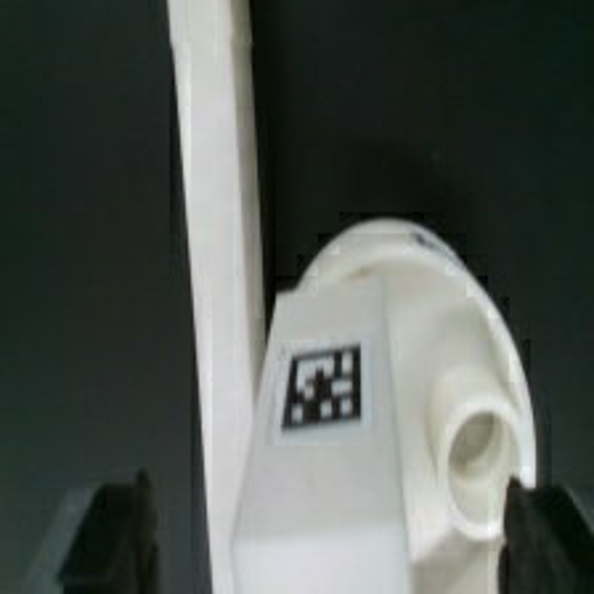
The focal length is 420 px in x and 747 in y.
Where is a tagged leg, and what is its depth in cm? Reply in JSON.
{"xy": [322, 420], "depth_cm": 10.1}
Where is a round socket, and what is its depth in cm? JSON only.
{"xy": [481, 446], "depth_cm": 17.3}
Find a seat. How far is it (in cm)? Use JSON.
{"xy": [420, 293], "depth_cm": 16.3}
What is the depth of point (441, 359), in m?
0.166
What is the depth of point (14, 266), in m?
0.195
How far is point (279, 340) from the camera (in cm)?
12.5
